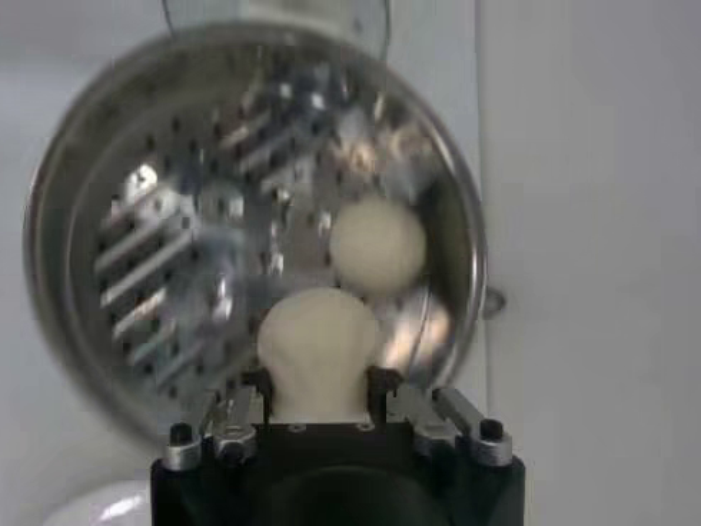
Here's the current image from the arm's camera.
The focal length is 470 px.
Q1. Estimate the round cream-white dough bun at (378, 232)'s real width, not how big it looks in the image.
A1. 0.072 meters.

